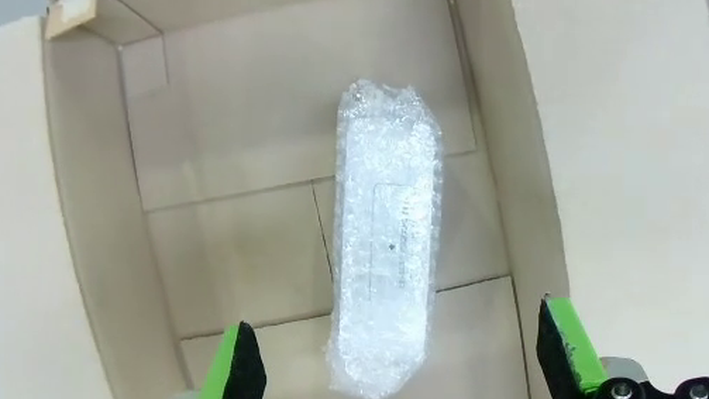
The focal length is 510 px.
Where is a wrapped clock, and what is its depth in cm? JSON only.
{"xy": [388, 238], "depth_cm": 26.6}
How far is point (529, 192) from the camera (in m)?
0.278
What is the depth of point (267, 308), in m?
0.344
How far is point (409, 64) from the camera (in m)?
0.340
